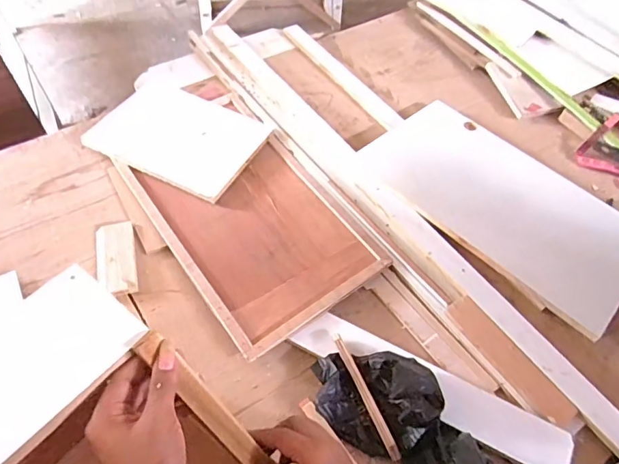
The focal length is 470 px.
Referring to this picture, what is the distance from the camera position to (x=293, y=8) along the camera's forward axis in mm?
2431

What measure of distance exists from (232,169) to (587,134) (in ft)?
2.735

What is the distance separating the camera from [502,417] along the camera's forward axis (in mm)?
718

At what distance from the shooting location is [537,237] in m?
1.046

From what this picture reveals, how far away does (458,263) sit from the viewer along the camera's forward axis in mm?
881

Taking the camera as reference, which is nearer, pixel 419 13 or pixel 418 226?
pixel 418 226

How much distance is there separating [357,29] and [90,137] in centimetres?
75.4

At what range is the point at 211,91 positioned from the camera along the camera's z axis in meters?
1.173

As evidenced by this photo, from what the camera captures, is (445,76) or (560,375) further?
(445,76)

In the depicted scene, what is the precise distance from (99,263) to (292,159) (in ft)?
1.444

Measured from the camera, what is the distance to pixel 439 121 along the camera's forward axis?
1.108 m

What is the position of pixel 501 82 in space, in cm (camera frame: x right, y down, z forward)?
(49.0, -38.1, 116.2)

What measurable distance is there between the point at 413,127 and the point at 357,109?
15.0 centimetres

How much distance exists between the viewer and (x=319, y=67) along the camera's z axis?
1241 millimetres

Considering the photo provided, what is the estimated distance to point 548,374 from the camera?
792mm

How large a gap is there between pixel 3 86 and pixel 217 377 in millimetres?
1180

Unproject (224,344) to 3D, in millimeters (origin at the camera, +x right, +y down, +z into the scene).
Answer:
(-148, 196, 824)

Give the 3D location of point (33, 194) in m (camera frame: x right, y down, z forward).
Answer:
(-0.560, -0.076, 0.989)

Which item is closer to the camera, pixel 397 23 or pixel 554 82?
pixel 554 82

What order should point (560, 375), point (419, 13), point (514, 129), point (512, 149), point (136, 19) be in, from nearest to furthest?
point (560, 375)
point (512, 149)
point (514, 129)
point (419, 13)
point (136, 19)

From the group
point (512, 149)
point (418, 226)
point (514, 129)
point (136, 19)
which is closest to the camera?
point (418, 226)

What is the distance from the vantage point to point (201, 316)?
85.2 centimetres

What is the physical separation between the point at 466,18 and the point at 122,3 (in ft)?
6.214
